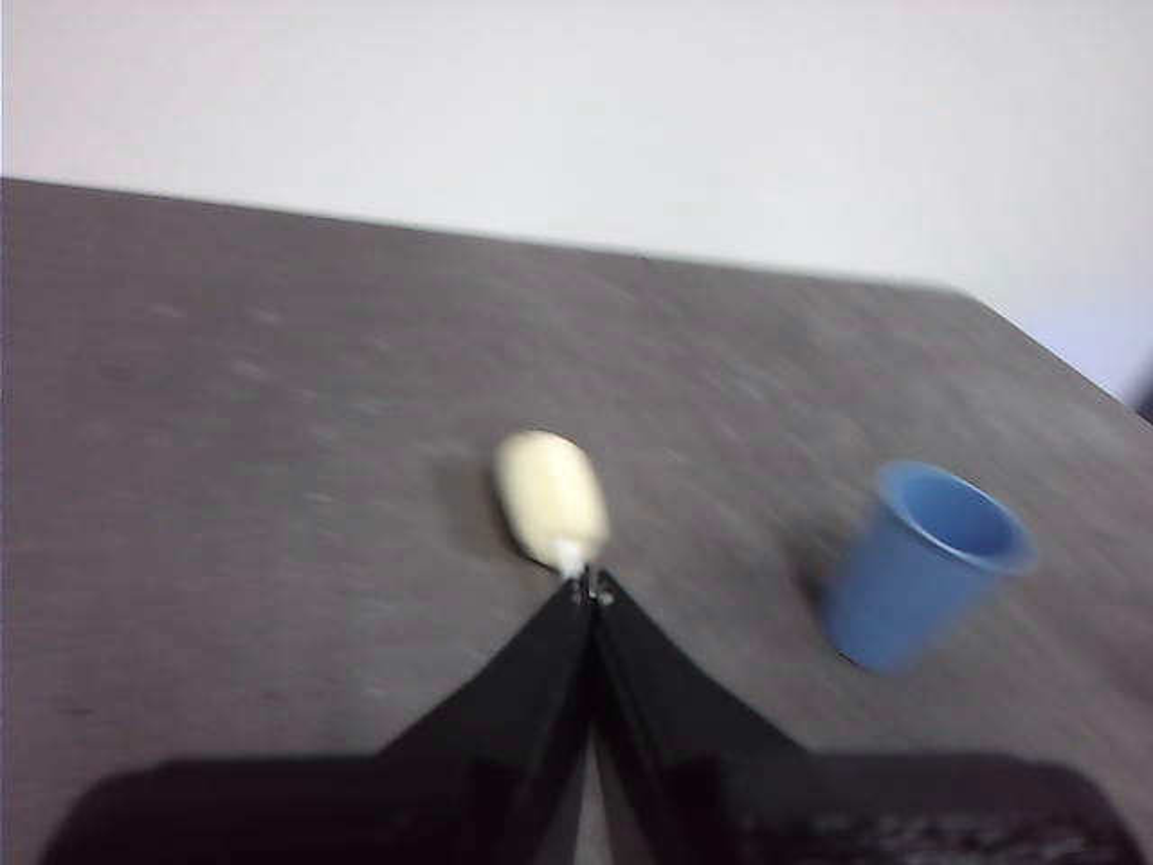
Measured from the camera, the cup is forty-two centimetres away.
The longest side of the cup is approximately twelve centimetres.
